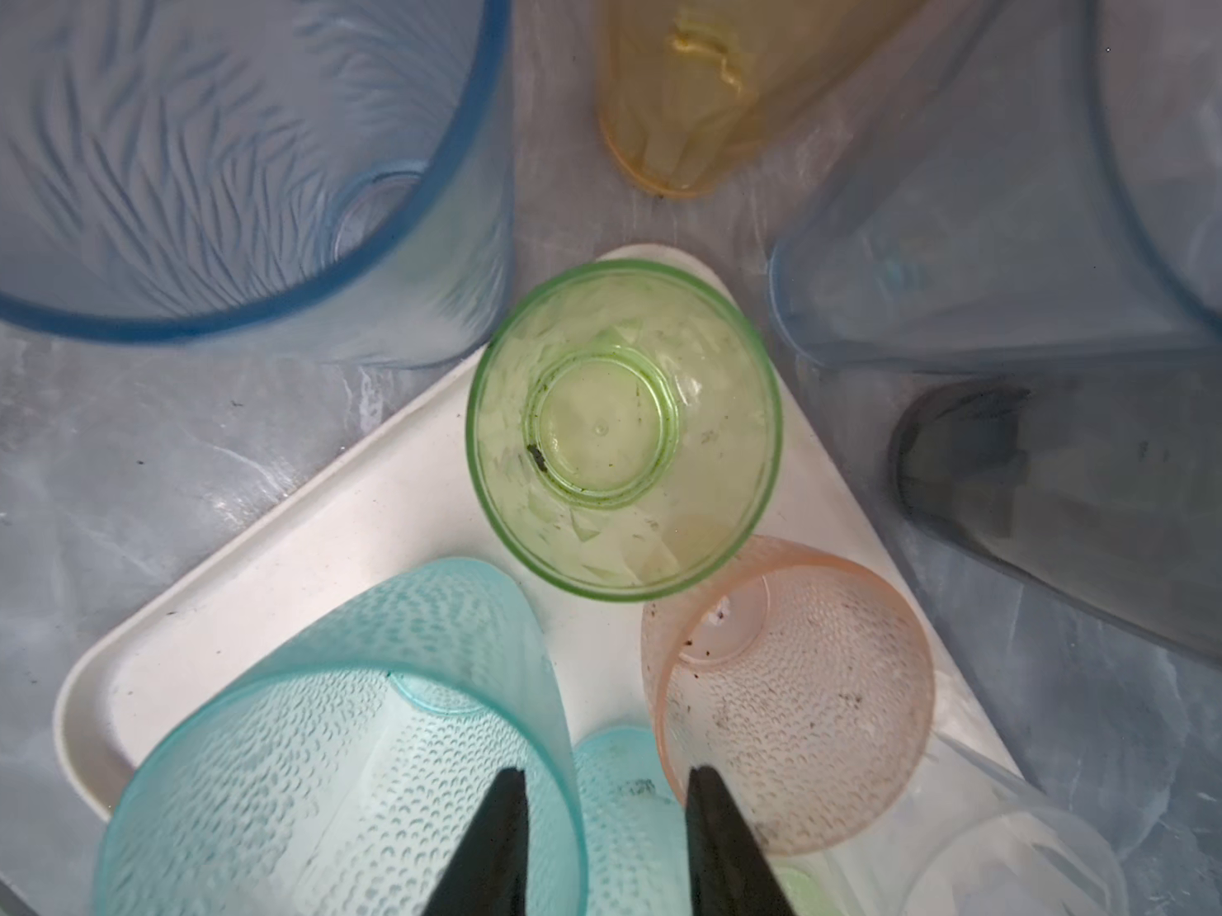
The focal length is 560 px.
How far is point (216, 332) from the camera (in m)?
0.062
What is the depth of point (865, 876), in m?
0.160
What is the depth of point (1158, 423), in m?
0.118
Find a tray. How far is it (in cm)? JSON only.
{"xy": [384, 513], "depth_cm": 19.9}
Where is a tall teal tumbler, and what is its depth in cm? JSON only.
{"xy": [434, 662], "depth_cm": 9.7}
